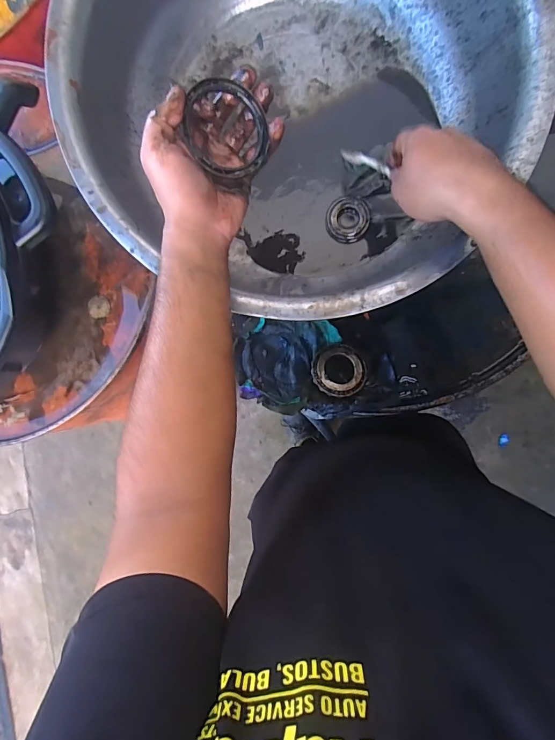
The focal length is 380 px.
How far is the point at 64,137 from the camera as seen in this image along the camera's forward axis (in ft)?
1.33

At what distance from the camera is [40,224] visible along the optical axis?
472 millimetres

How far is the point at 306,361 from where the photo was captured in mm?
514

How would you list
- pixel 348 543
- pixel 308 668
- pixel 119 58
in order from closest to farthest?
pixel 308 668
pixel 348 543
pixel 119 58

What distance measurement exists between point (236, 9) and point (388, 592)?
2.311ft

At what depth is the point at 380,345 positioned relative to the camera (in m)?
0.52

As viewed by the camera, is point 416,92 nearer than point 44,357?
Yes

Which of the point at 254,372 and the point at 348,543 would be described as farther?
the point at 254,372

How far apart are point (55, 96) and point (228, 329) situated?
1.062ft

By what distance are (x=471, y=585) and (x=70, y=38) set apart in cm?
60.9

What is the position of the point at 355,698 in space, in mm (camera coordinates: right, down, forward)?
(34, 145, 170)

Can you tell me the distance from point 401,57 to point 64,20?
41.5cm

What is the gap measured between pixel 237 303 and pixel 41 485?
1.54m

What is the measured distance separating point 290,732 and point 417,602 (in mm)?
93

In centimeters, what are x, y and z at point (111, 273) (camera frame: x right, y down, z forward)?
(-24.6, -14.3, 57.2)

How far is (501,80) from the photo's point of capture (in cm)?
43.2

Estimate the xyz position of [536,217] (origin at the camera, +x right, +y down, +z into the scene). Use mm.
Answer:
(189, -111, 280)

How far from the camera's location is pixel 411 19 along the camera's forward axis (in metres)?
0.50

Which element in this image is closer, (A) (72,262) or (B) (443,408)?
(A) (72,262)

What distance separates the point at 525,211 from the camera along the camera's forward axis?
0.28m

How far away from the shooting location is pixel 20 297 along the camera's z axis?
0.47 m

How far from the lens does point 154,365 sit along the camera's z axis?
12.27 inches

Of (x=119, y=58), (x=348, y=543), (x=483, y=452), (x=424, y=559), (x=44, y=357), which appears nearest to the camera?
(x=424, y=559)
